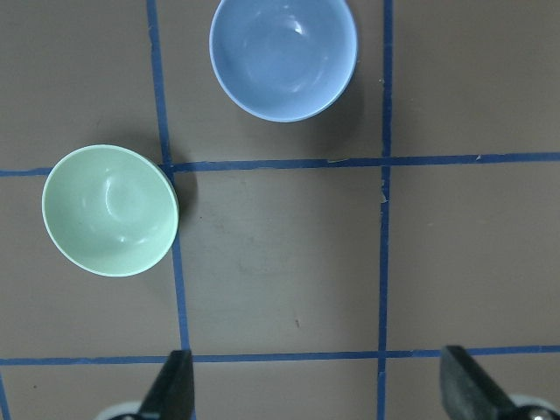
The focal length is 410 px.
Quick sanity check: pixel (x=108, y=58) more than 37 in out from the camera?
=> nope
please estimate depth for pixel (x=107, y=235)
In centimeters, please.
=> 45.1 cm
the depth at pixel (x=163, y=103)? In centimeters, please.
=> 43.4 cm
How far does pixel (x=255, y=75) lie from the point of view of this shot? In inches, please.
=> 16.3 in
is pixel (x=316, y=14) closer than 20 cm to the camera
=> nope
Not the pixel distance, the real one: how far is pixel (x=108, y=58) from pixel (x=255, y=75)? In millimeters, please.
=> 157 mm
